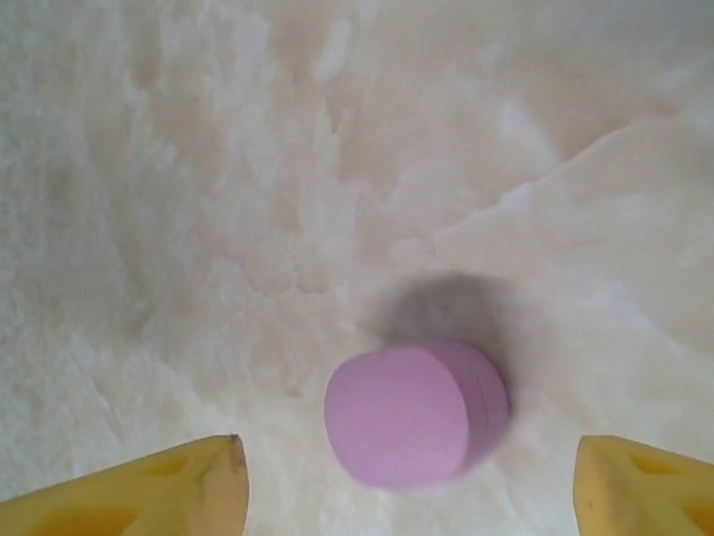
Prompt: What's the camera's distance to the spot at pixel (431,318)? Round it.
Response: Roughly 20 cm

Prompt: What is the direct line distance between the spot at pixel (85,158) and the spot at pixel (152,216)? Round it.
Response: Roughly 10 cm

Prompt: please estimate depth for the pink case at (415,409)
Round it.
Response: Roughly 17 cm

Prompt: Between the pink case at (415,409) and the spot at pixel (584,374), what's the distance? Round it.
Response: Roughly 5 cm

